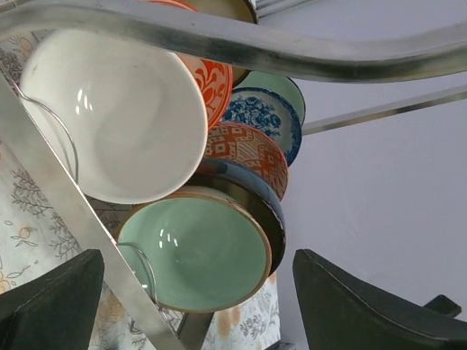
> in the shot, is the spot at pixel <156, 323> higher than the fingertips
No.
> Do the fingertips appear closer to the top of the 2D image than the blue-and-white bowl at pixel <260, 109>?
No.
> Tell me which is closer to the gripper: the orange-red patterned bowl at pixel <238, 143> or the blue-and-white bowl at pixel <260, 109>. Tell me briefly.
Looks like the orange-red patterned bowl.
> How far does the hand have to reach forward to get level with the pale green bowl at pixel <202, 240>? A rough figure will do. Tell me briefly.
Roughly 100 millimetres.
